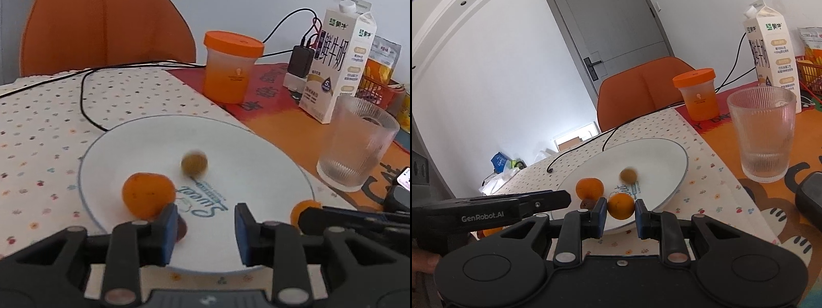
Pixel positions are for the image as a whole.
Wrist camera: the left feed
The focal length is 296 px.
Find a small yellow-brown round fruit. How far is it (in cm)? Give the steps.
Pixel: (194, 163)
Edges: (188, 179), (200, 150)
Size in pixels = √((200 − 188)² + (179 − 150)²) = 31 px
True size ≈ 3.0 cm
Depth = focal length × true size / size in pixels = 296 × 3.0 / 31 = 28.6 cm
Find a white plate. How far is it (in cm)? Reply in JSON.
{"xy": [250, 152], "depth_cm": 32.4}
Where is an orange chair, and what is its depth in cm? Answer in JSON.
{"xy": [104, 25], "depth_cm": 71.1}
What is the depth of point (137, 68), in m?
0.570
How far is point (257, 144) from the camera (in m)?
0.327
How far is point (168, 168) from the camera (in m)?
0.303
